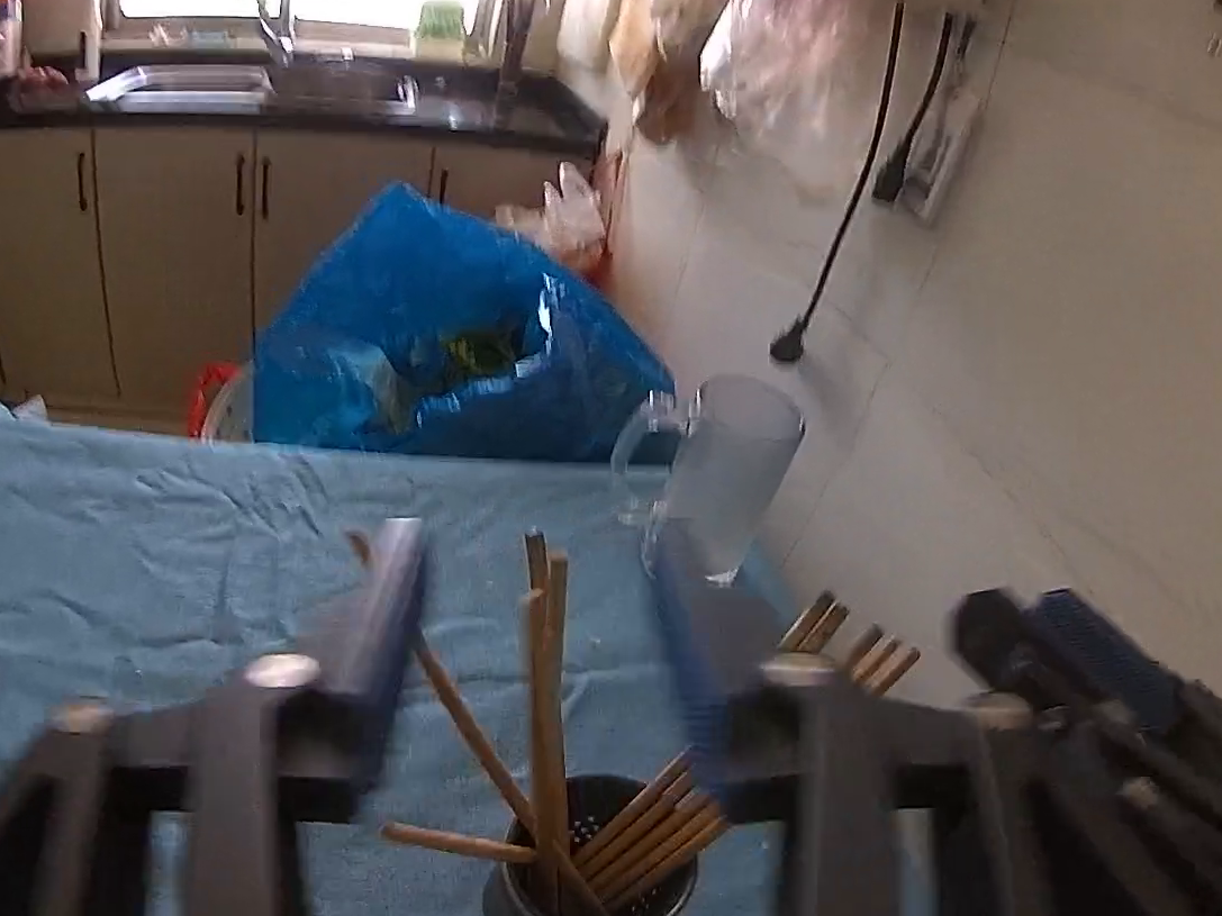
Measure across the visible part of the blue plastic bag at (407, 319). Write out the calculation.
Real span ≈ 40.1 cm
Edge pixels: (283, 311), (637, 335)
Span in pixels = √((637 − 283)² + (335 − 311)²) = 355 px
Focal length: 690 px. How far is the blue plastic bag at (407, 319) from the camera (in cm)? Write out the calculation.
Distance = focal length × real span ÷ span in pixels = 690 × 40.1 ÷ 355 = 77.9 cm
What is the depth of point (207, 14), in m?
1.632
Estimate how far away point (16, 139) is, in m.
1.114
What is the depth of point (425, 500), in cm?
53.0
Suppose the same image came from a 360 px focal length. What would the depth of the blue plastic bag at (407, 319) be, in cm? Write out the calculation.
Distance = focal length × real span ÷ span in pixels = 360 × 40.1 ÷ 355 = 40.7 cm
